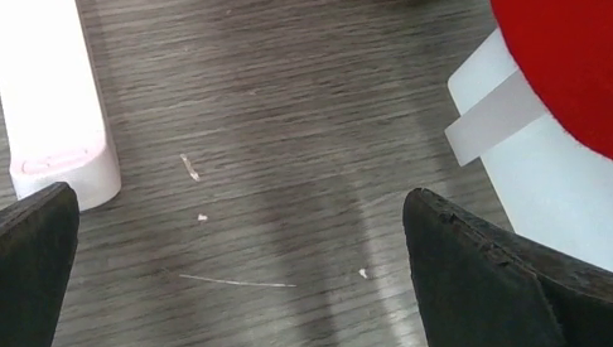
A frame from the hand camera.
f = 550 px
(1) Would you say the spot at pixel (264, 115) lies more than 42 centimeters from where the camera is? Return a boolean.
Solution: false
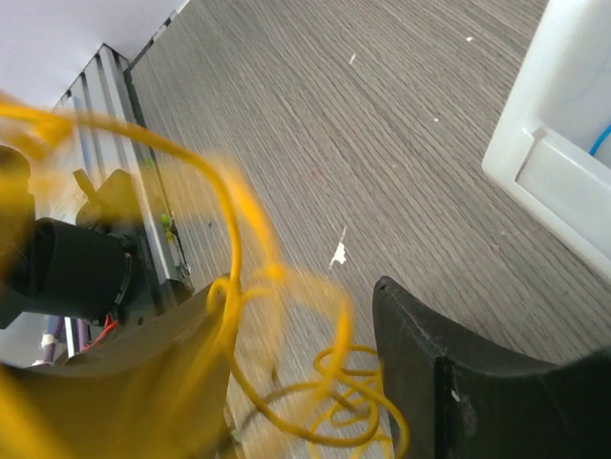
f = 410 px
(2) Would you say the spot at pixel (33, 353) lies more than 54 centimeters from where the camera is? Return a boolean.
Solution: false
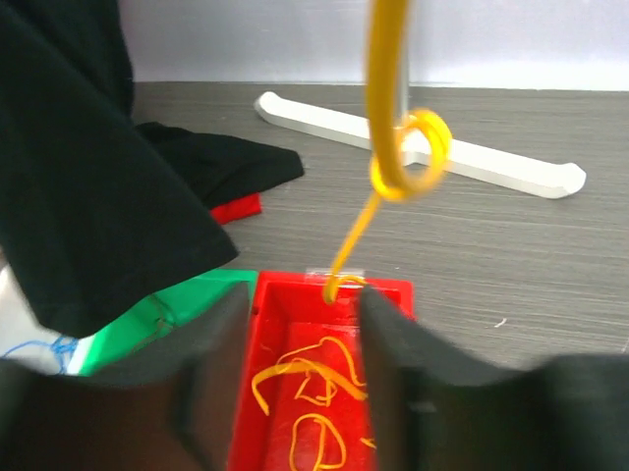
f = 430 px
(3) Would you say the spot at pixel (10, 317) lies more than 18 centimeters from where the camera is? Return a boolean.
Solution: true
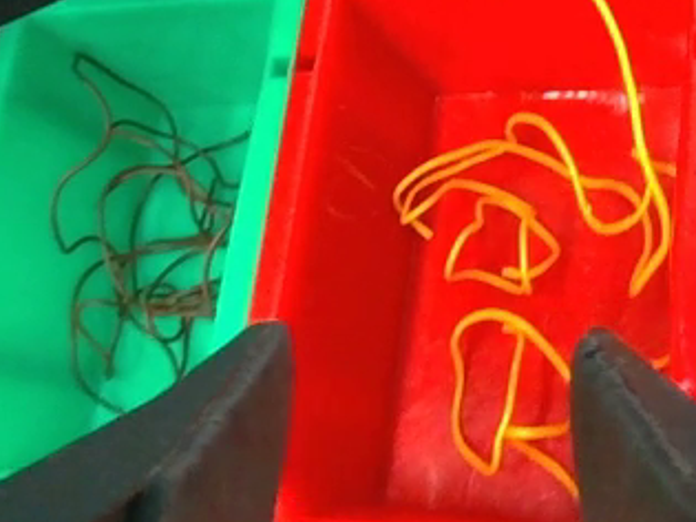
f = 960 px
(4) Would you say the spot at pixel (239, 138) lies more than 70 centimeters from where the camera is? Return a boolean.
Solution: false
